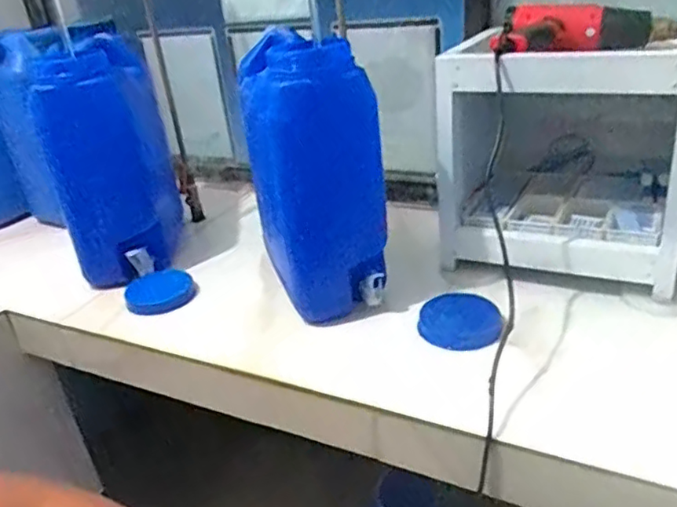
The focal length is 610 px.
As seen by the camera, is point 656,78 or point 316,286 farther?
point 316,286

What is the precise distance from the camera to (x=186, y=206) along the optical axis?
1.42 m

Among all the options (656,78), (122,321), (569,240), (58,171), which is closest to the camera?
(656,78)

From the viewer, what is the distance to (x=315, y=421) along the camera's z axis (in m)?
0.84

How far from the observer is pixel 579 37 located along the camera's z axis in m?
0.99

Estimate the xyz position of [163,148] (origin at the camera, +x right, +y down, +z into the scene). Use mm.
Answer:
(-392, -235, 1372)

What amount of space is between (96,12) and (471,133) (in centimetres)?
104.0

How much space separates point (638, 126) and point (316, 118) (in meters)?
0.68

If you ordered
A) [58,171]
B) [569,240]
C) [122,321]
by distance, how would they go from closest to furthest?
[569,240], [122,321], [58,171]

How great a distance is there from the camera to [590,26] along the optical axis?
96.5cm

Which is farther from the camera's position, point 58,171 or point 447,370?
point 58,171

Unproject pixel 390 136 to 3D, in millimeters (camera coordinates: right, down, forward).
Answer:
(123, -274, 1437)

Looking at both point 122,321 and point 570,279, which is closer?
point 570,279

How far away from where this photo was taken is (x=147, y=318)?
1089mm

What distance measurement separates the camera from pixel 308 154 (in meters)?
0.91

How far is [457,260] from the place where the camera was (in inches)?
41.37

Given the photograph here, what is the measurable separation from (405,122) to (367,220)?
21.43 inches

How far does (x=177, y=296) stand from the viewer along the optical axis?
3.575 feet

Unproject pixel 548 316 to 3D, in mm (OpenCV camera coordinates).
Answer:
(315, 95, 918)

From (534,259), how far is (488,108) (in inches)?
9.69

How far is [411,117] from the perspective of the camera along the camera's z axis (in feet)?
4.59

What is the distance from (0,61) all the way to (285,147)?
2.771 ft

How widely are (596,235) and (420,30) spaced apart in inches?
22.71
